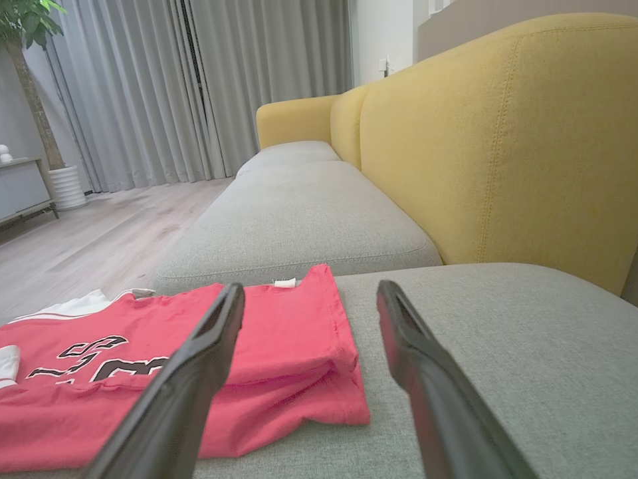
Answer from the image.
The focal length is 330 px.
closest between the spot at pixel [538, 444] and the spot at pixel [138, 279] ... the spot at pixel [538, 444]
closest between the spot at pixel [2, 114] and the spot at pixel [133, 40] ... the spot at pixel [2, 114]
closest between the spot at pixel [462, 350] and the spot at pixel [171, 84] ... the spot at pixel [462, 350]
